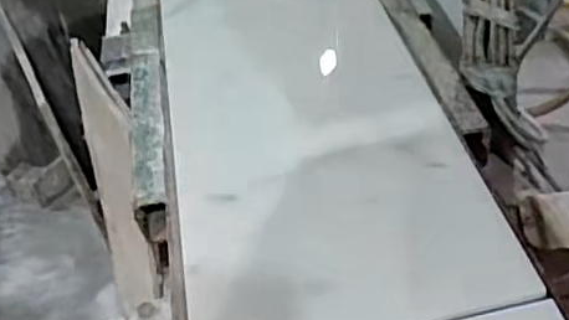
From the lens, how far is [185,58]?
0.999 metres

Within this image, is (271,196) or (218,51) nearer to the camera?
(271,196)

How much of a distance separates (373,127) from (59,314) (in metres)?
1.135

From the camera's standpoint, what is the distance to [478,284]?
2.124 feet

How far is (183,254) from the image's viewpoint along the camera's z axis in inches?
28.92

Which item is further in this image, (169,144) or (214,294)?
(169,144)

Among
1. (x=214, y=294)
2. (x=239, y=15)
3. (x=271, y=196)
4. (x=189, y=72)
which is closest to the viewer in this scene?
(x=214, y=294)

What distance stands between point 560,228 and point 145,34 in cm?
62.4

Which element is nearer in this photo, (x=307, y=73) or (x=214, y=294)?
(x=214, y=294)

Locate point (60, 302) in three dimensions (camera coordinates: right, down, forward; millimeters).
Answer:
(-498, 316, 1721)

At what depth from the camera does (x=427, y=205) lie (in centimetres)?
72.4

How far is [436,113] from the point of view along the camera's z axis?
0.828 m

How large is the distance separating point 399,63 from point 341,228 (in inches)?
10.43

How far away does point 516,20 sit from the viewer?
0.843 m

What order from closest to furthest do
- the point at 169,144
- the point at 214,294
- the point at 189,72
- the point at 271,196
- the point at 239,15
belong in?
the point at 214,294, the point at 271,196, the point at 169,144, the point at 189,72, the point at 239,15

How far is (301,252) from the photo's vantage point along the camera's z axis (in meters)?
0.721

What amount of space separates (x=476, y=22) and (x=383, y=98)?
0.149m

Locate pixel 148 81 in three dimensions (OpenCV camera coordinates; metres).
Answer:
(-0.175, -0.102, 0.986)

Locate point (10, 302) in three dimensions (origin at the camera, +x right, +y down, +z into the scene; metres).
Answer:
(-0.611, 0.317, 1.733)

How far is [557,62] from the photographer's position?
2096 mm

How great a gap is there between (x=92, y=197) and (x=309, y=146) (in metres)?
0.696

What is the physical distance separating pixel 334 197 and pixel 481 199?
144 mm

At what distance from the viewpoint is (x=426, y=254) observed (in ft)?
2.236
